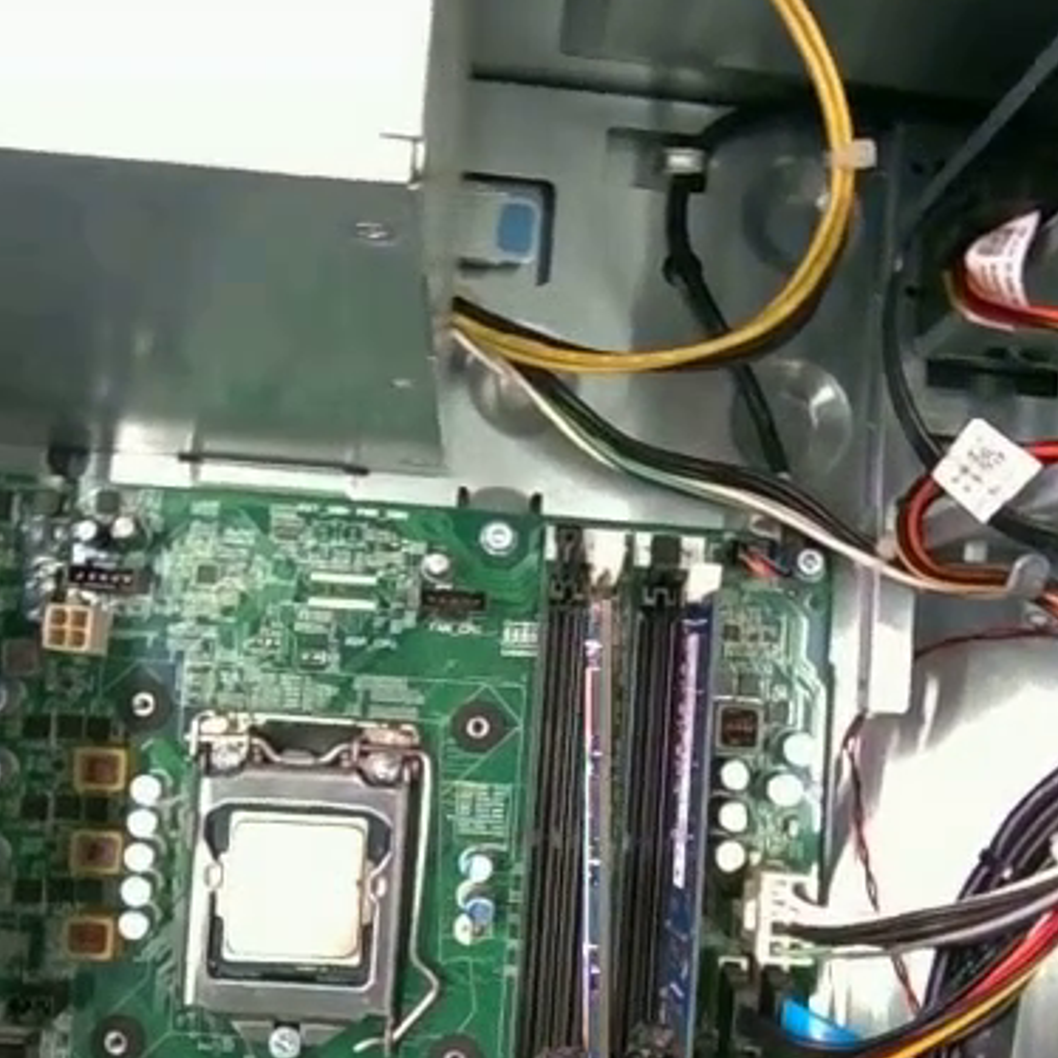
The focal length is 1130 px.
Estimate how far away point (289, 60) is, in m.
0.12
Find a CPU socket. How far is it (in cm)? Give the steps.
Location: (315, 807)
Endpoints: (299, 1027), (314, 719)
Size in pixels = √((314 - 299)² + (1027 - 719)²) = 308 px
True size ≈ 6.8 cm
Distance from the camera = focal length · true size / size in pixels = 1130 · 6.8 / 308 = 24.9 cm
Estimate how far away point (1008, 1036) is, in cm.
20.7
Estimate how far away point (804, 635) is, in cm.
26.2
